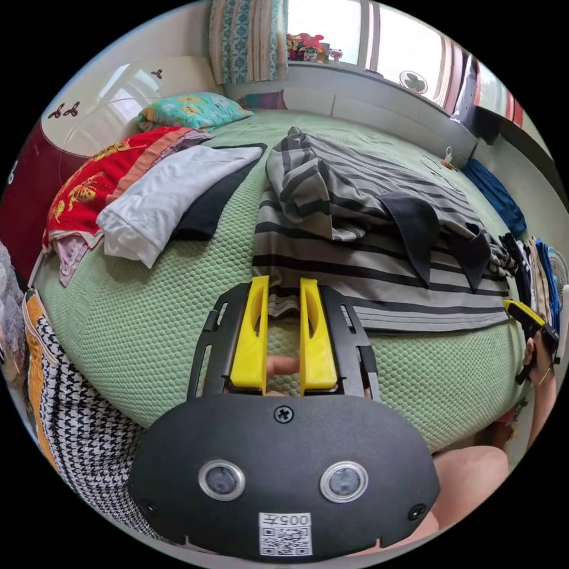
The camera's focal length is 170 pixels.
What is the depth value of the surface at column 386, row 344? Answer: 0.154 m
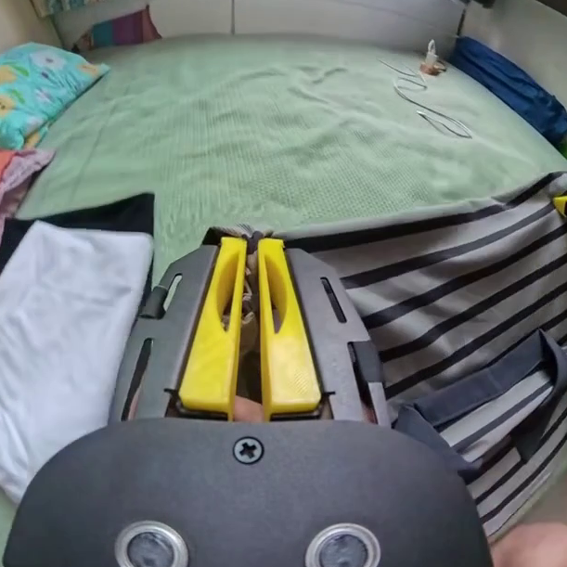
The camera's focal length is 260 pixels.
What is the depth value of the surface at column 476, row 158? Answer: 0.478 m
